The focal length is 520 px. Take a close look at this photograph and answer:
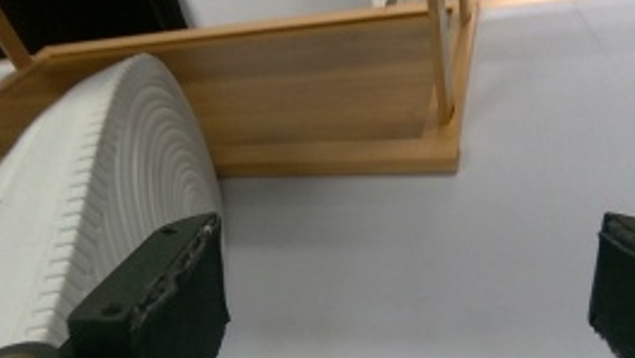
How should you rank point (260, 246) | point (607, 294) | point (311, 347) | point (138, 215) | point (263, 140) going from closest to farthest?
1. point (607, 294)
2. point (138, 215)
3. point (311, 347)
4. point (260, 246)
5. point (263, 140)

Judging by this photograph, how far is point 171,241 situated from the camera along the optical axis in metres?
0.092

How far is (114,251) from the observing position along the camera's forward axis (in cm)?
16.4

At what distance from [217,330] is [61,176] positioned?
98 millimetres

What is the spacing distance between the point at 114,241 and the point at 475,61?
0.284m

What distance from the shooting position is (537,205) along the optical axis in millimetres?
243

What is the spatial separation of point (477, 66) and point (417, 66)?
0.042 m

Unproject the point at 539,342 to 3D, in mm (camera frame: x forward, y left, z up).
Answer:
(187, -84, -62)

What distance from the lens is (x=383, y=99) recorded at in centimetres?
34.4

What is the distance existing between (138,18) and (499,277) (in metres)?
1.656

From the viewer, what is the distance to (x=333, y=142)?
31.1 centimetres

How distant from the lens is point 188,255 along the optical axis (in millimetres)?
86

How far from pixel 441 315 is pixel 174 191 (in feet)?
0.394

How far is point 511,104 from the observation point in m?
0.314

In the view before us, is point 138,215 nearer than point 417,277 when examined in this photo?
Yes

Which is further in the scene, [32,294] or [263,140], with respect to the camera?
[263,140]

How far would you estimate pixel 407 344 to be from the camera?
0.661 ft

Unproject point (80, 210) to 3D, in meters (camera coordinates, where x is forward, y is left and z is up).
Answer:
(0.155, 0.068, -0.009)

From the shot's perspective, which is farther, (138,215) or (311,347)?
(311,347)

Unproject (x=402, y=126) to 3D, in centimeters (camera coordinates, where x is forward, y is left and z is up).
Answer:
(31.4, -5.2, 3.2)

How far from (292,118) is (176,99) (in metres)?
0.112

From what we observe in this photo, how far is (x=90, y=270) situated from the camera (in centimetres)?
15.1

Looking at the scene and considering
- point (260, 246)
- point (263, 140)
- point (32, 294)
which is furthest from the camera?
point (263, 140)
